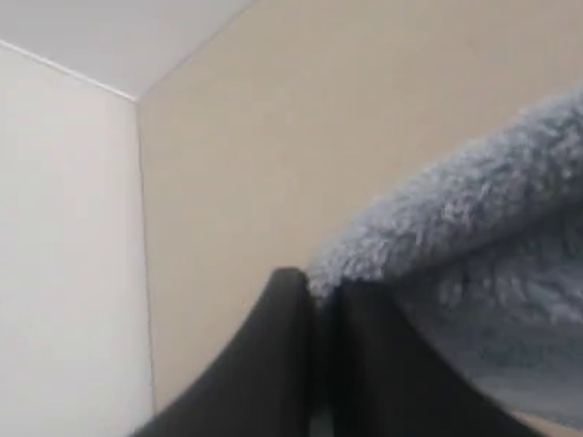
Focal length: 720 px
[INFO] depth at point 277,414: 7 cm
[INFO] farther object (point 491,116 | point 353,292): point 491,116
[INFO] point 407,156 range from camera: 52 cm
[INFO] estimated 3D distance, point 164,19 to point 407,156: 32 cm
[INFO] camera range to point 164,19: 71 cm
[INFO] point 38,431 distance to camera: 58 cm
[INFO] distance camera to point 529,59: 47 cm
